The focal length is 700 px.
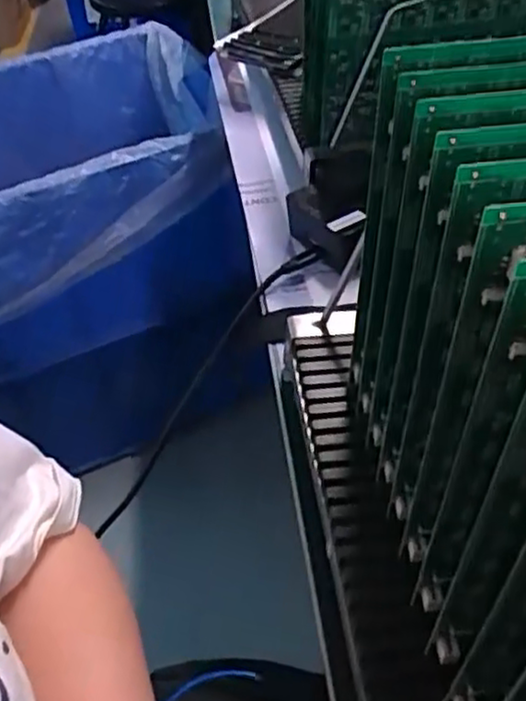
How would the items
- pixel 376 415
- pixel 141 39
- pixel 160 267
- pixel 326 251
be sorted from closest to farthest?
1. pixel 376 415
2. pixel 326 251
3. pixel 160 267
4. pixel 141 39

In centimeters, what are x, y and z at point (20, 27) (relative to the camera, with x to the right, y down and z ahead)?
(-91.1, -121.5, 257.1)

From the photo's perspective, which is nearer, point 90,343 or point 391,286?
point 391,286

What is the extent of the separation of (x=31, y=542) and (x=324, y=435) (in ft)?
0.479

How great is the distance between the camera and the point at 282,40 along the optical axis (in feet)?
1.989

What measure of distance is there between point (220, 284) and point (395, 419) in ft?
2.527

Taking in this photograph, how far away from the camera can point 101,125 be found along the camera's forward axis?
46.84 inches

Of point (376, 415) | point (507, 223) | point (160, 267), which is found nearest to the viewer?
point (507, 223)

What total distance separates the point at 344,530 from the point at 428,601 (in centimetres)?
4.9

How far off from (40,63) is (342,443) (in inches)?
40.54

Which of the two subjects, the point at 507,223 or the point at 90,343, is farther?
the point at 90,343

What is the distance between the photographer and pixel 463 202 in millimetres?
194

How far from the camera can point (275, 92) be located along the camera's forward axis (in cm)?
62.5

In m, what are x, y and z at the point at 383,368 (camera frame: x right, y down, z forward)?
(0.052, 0.008, 0.307)

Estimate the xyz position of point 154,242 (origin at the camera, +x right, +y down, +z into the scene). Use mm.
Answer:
(-155, -155, 995)

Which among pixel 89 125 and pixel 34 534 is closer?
pixel 34 534

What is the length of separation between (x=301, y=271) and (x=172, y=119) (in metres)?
0.745

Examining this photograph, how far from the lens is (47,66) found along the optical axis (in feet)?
3.724

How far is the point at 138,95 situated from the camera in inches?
45.66

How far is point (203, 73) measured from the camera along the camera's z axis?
104.9 cm

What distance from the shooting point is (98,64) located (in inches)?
45.01

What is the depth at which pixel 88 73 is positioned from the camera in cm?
115.1

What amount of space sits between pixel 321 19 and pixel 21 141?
835mm
